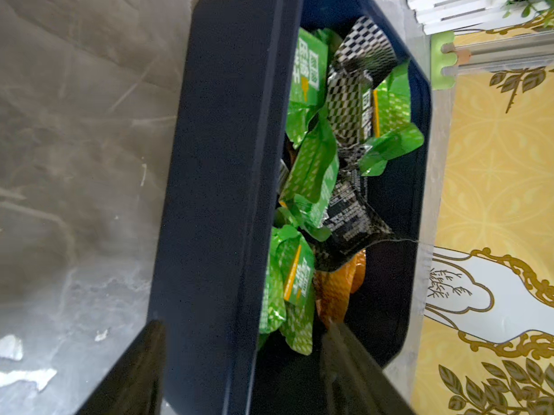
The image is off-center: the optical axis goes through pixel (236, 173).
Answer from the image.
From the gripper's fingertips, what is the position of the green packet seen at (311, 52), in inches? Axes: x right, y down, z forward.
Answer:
1.4, -4.2, 2.2
